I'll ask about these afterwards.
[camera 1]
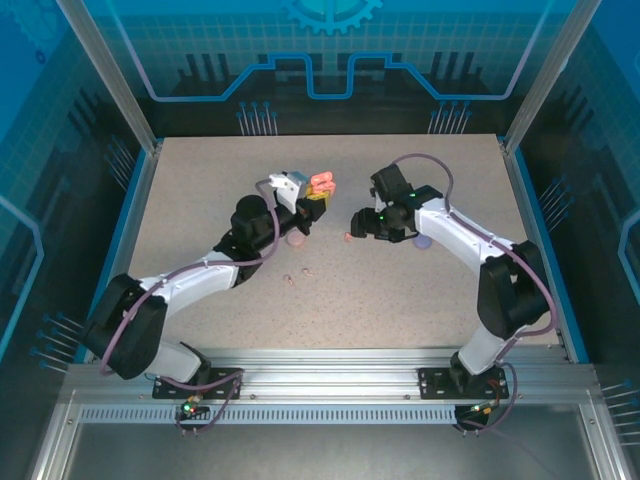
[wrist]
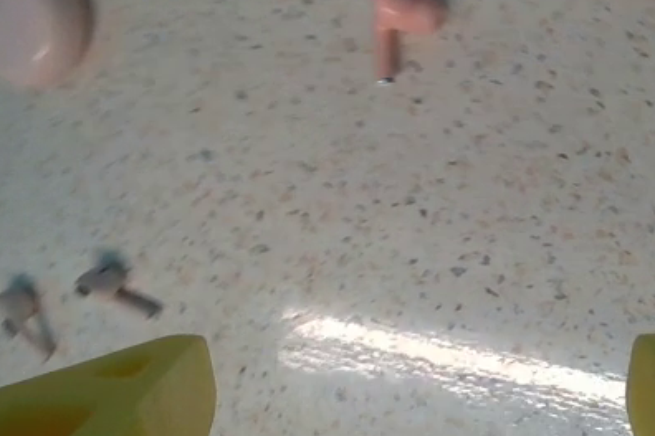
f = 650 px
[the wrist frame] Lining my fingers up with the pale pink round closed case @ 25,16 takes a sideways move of 5 in left.
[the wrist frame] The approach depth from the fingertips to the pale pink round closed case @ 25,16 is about 6 in.
